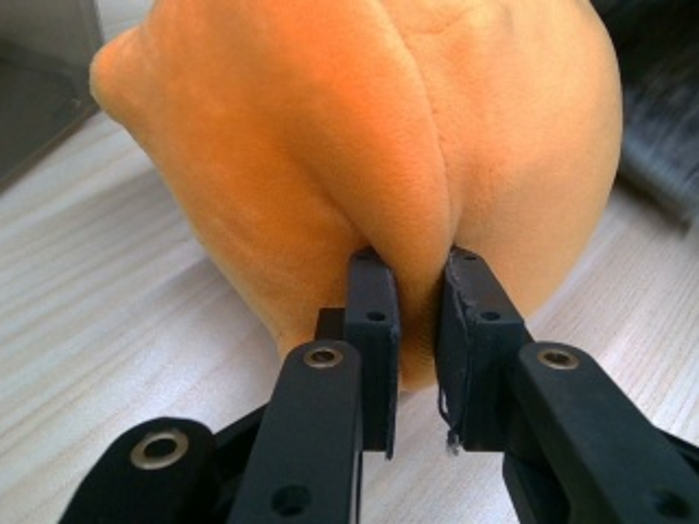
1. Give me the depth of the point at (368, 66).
0.079 m.
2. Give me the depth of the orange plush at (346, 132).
0.082 m.
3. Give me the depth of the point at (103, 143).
0.198 m.
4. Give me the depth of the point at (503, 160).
0.093 m.
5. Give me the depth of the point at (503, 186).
0.096 m.
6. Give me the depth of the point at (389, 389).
0.077 m.
